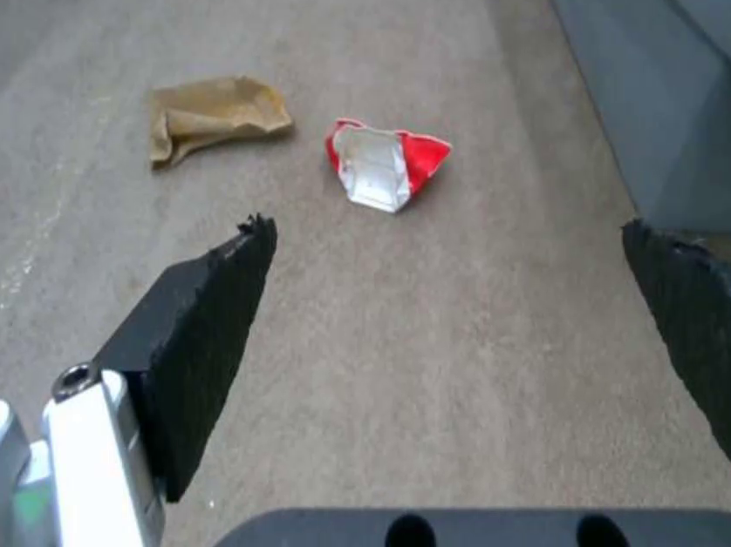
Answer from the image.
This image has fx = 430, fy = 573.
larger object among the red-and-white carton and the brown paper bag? the brown paper bag
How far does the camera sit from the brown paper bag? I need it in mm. 547 mm
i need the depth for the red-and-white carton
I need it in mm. 499 mm
